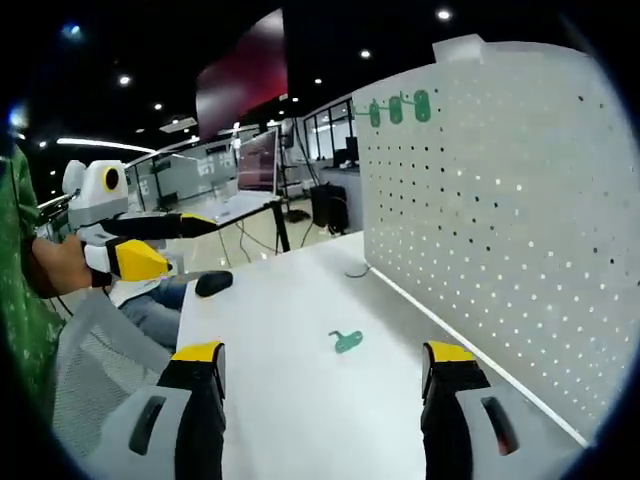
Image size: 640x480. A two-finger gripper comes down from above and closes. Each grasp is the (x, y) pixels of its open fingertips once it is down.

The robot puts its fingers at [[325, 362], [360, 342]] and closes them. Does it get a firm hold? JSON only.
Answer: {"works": false, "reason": "finger_hits_object"}

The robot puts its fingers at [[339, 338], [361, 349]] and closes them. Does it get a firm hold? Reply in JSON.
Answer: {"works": true}

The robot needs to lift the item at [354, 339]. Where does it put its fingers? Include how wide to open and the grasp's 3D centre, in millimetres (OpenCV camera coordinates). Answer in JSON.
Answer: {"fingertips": [[328, 357], [368, 331]], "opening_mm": 73, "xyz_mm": [37, 138, 278]}

